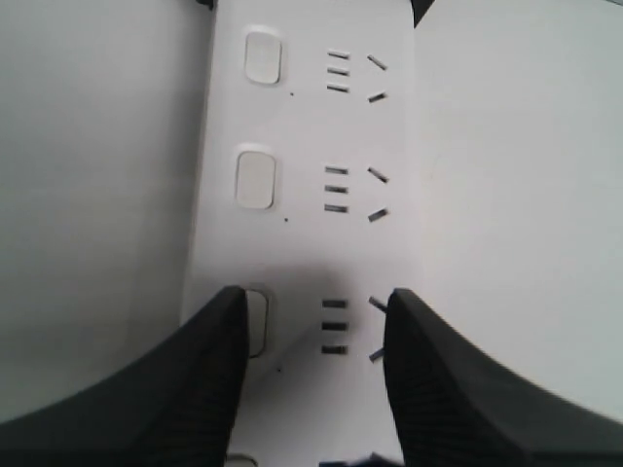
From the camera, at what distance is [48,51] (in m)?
0.162

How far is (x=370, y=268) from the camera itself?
0.146 m

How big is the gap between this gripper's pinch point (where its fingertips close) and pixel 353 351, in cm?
2.2

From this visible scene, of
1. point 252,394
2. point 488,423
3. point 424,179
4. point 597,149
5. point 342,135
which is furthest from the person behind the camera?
point 597,149

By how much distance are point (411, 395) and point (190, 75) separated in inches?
5.27

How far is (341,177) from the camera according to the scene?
150 mm

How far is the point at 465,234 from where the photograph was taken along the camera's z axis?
0.197 meters

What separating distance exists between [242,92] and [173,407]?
0.341 feet

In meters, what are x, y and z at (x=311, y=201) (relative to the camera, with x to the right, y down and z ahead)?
(0.000, -0.004, 0.145)

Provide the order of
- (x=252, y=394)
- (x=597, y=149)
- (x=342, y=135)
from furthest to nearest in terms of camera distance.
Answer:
(x=597, y=149), (x=342, y=135), (x=252, y=394)

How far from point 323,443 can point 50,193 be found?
111mm

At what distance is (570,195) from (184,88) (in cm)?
17.4

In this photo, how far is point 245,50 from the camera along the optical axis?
15.2 centimetres

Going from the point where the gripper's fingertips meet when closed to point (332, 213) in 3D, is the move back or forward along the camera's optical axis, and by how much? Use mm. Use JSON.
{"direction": "forward", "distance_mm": 26}

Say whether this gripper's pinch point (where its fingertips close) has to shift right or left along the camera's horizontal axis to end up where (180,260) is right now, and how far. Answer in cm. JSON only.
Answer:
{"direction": "left", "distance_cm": 4.4}

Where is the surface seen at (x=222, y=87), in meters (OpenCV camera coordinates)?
(-0.027, -0.039, 0.146)

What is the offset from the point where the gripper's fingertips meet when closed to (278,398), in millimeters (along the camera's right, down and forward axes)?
(-10, 16, 9)

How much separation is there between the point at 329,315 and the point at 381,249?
2.7cm

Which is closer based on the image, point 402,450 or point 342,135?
point 402,450

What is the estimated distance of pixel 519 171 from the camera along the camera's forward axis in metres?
0.214

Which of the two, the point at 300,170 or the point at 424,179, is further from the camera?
the point at 424,179

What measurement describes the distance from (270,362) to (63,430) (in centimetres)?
7.8

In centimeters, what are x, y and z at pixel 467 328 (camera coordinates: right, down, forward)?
(6.1, 4.4, 18.6)

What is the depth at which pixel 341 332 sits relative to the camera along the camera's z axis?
0.454 feet

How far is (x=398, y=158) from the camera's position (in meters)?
0.158

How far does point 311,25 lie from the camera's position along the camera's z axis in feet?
0.529
